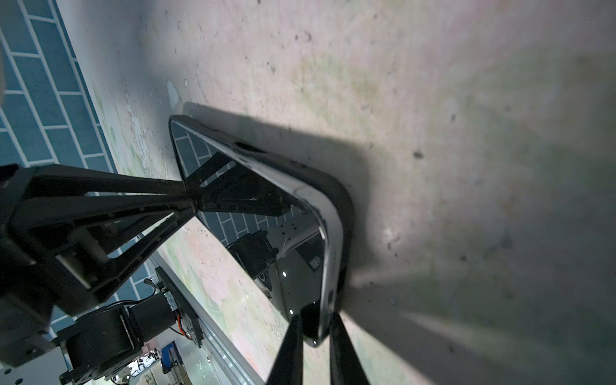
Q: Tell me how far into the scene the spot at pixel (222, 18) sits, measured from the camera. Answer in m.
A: 0.099 m
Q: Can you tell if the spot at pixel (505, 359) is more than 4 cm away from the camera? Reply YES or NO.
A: YES
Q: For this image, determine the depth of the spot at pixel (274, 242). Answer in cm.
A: 11.0 cm
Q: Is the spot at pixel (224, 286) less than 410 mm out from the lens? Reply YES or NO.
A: YES
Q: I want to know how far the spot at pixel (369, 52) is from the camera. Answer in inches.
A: 2.4 in
